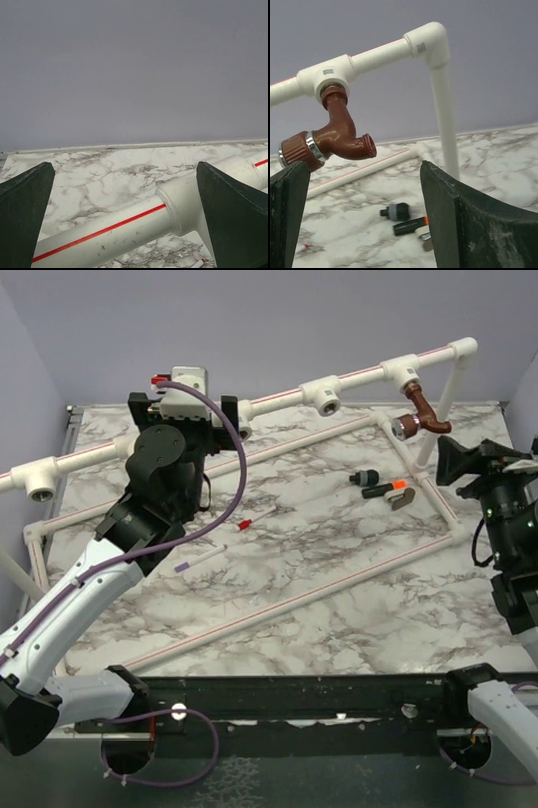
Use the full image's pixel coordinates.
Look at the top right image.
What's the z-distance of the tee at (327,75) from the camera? ~24.6 cm
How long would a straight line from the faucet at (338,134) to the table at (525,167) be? ~52.3 cm
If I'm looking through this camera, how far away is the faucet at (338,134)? ~19.7 cm
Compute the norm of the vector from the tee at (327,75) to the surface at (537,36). ~50.0 cm
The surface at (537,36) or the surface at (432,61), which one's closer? the surface at (432,61)
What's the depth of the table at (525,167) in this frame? ~59.4 cm
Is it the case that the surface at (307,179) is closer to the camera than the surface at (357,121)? yes
